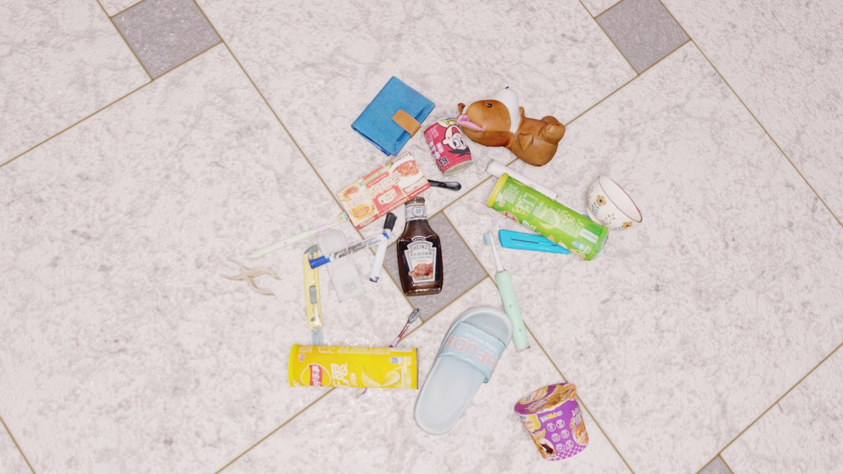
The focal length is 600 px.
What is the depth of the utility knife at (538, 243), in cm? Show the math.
Edge pixels: (499, 241), (569, 251)
True size parallel to the image plane ≈ 13.1 cm
Size in pixels = sqrt((569 - 499)^2 + (251 - 241)^2) = 71 px
Depth = focal length * true size / size in pixels = 600 * 13.1 / 71 = 110.7 cm
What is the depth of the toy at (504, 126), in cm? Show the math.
Edge pixels: (458, 103), (558, 144)
True size parallel to the image plane ≈ 19.7 cm
Size in pixels = sqrt((558 - 458)^2 + (144 - 103)^2) = 108 px
Depth = focal length * true size / size in pixels = 600 * 19.7 / 108 = 109.4 cm
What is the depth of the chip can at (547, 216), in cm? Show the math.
Edge pixels: (493, 188), (602, 247)
True size parallel to the image plane ≈ 22.4 cm
Size in pixels = sqrt((602 - 493)^2 + (247 - 188)^2) = 124 px
Depth = focal length * true size / size in pixels = 600 * 22.4 / 124 = 108.4 cm
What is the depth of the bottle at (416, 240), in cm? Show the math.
Edge pixels: (414, 197), (422, 295)
True size parallel to the image plane ≈ 17.7 cm
Size in pixels = sqrt((422 - 414)^2 + (295 - 197)^2) = 98 px
Depth = focal length * true size / size in pixels = 600 * 17.7 / 98 = 108.4 cm
